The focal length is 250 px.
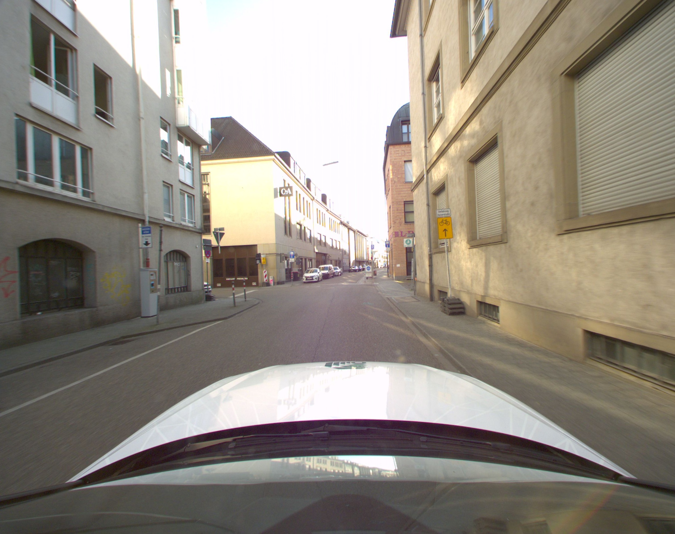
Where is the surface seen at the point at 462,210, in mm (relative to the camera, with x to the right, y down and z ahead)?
(3304, -1503, 6936)

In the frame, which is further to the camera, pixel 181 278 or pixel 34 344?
pixel 181 278

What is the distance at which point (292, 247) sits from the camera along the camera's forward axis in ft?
95.6

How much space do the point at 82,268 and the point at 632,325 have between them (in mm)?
11765

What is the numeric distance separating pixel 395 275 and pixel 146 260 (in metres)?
18.9

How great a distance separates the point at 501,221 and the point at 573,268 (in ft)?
6.06

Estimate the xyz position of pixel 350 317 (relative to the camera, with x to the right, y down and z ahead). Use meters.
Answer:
(0.26, 1.52, 7.45)

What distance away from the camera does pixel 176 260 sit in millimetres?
11166

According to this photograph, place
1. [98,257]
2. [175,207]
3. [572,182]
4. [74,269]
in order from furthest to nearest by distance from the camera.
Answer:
[175,207] → [74,269] → [98,257] → [572,182]

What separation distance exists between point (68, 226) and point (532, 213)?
10846 millimetres

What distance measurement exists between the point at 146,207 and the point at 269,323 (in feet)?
21.9

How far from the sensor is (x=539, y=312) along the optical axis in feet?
13.7

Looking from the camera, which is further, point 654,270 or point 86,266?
point 86,266

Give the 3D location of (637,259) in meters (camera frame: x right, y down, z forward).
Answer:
(3.20, -0.07, 2.73)

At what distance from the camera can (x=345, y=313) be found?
8.15m

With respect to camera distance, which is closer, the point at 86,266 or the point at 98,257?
the point at 98,257

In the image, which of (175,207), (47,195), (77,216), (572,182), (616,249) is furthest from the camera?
(175,207)

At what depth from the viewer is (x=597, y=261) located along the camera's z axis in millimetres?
3177

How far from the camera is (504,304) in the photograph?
516 cm

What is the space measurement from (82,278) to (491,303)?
11093 mm

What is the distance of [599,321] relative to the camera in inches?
125

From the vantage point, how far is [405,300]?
10.3 metres

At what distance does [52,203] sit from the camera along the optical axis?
6406 millimetres
